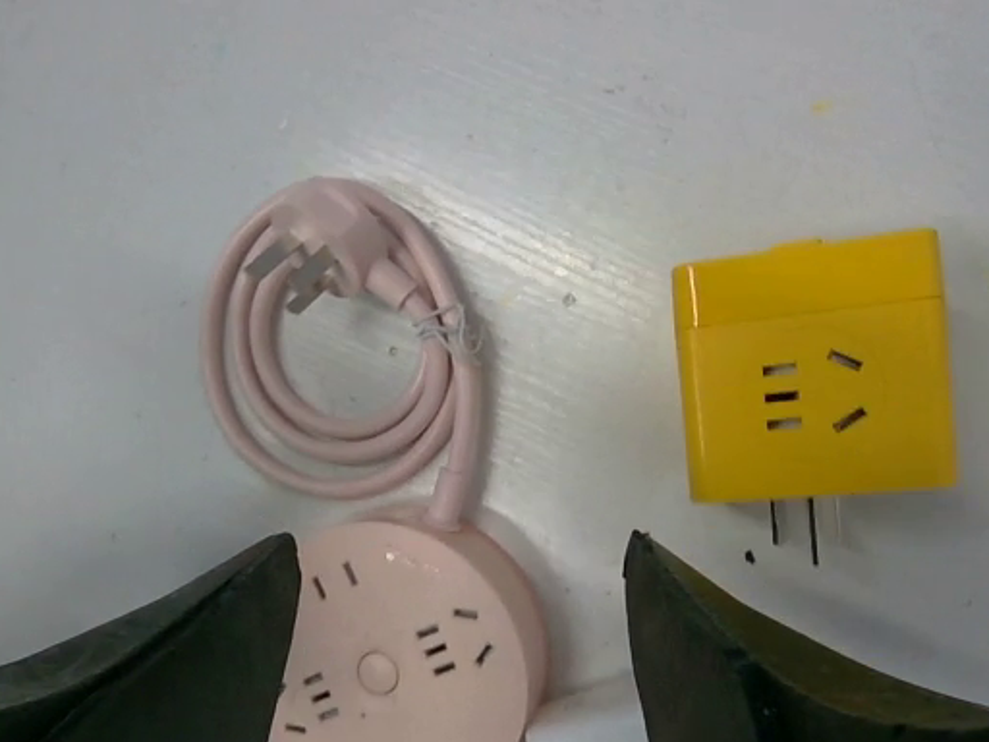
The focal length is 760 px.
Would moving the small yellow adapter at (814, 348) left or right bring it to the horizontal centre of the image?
left

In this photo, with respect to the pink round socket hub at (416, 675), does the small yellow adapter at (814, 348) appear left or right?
right

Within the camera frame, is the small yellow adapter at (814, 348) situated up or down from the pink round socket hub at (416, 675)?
up

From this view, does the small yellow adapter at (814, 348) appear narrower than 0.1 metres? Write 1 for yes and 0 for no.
1

